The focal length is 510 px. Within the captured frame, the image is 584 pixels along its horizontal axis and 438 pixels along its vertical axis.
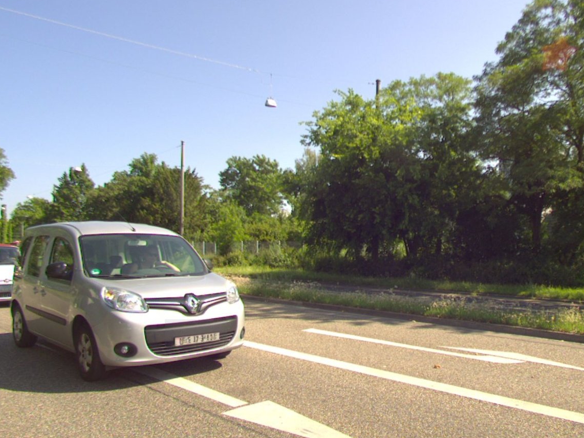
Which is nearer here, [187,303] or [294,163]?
[187,303]

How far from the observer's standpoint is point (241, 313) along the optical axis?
6173mm

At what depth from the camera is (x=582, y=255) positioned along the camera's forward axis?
22.0 m

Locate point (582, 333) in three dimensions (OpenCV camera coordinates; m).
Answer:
(4.42, 1.69, 7.23)

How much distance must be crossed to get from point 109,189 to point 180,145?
15.0 metres

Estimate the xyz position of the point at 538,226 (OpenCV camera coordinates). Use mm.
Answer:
(11800, 333, 23199)

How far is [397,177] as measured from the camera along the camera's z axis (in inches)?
807

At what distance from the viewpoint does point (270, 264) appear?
33914 millimetres

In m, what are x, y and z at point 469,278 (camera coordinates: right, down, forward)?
(7.67, 2.49, 21.28)

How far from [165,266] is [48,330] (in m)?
1.73

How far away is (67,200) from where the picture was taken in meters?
76.3

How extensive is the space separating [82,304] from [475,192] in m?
18.6

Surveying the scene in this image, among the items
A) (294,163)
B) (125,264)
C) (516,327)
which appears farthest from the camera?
(294,163)

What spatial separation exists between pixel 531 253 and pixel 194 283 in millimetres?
20874

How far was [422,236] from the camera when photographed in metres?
24.2

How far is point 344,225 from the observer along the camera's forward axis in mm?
23468

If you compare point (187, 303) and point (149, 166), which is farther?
point (149, 166)

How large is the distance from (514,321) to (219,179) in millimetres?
58489

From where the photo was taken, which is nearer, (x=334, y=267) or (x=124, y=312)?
(x=124, y=312)

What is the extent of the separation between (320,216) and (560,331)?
1760 centimetres

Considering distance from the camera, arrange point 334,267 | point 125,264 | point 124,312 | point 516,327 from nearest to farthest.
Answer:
point 124,312, point 516,327, point 125,264, point 334,267

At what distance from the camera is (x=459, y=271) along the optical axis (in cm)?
2173

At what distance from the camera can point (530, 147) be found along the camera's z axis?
71.2 feet
